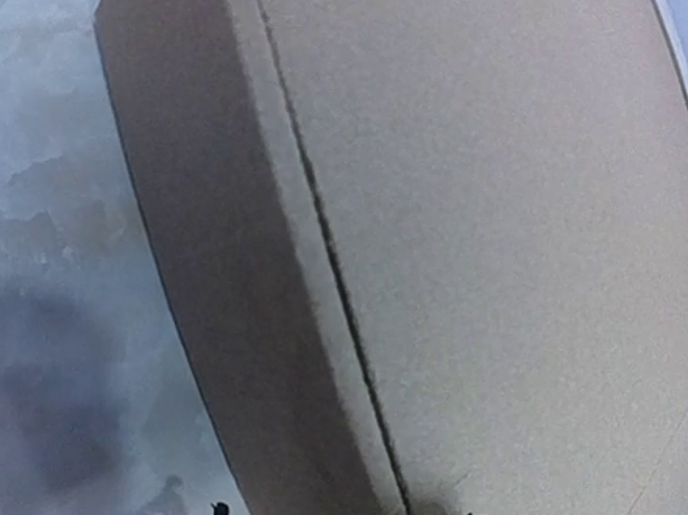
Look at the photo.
Q: From where this photo was taken, how far away is the box at pixel (495, 209)? Use centimeters. Number only.
A: 10.9
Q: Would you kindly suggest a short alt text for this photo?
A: Close-up of a brown, cardboard-like object
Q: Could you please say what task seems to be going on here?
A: The camera seems to be held close to a brown, cardboard-like object, perhaps to handle it, though the exact task isn't clear.
Q: Compare the depth of point (177, 373) and point (520, 464). Which is farther?
A: point (177, 373)
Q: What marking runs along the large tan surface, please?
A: A dark, slanting line
